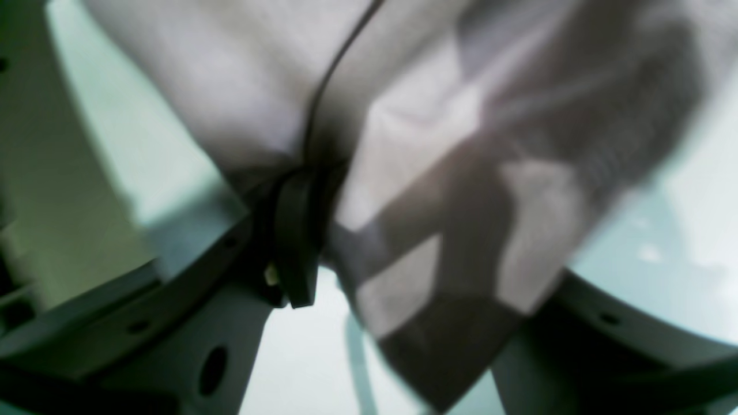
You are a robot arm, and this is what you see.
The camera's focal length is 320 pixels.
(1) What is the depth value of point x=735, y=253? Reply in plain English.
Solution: Approximately 104 mm.
